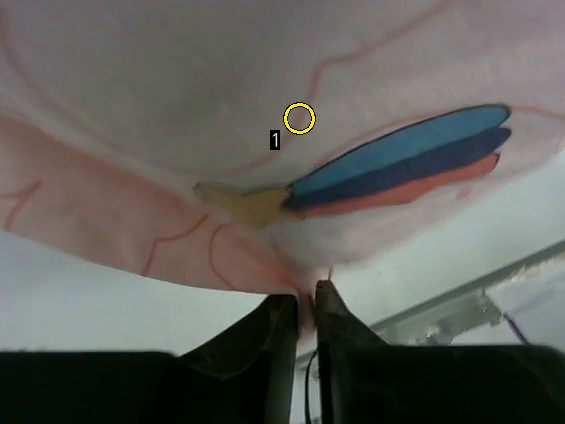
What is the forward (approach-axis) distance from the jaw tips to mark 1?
Roughly 3.7 cm
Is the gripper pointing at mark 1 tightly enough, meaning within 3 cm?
No
